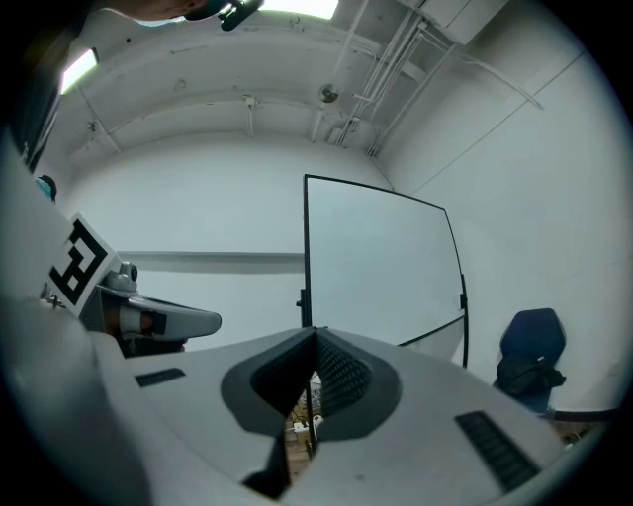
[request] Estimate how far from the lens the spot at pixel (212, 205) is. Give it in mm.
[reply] 1203 millimetres.
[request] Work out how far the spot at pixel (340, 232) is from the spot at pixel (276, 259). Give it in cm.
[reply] 86.2 centimetres.
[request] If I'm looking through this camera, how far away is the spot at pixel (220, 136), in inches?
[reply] 56.6 inches.
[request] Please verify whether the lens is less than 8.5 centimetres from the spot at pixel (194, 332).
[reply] No.
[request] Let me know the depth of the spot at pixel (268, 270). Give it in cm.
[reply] 132.7 centimetres.
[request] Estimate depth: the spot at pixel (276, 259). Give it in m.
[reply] 1.382 metres.
